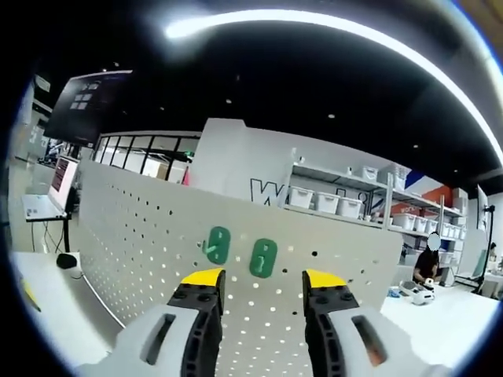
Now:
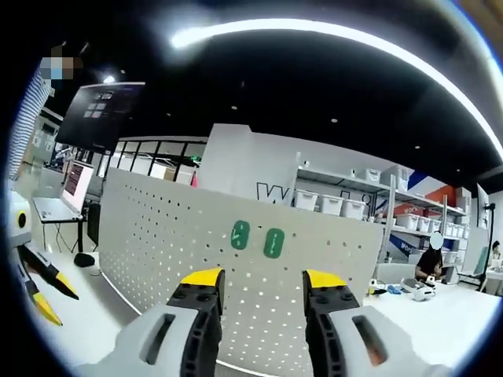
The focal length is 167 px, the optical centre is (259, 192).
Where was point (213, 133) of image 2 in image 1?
[207, 127]
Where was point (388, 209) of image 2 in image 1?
[385, 208]
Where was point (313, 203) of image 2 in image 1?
[308, 200]
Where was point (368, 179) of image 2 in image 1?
[365, 177]
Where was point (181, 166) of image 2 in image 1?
[175, 161]
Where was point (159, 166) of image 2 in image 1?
[152, 161]
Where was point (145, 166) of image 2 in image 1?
[138, 162]
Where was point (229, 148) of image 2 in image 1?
[222, 143]
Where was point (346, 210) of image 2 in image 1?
[342, 208]
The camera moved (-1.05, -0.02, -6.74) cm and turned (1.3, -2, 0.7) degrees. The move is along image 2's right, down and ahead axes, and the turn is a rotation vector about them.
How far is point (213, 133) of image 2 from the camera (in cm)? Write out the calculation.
In image 1: (207, 127)
Lens distortion: too large to triangulate
Depth ≈ 301.2 cm
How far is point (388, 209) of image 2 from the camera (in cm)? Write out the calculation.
In image 1: (385, 208)
Lens distortion: too large to triangulate
Depth ≈ 181.5 cm
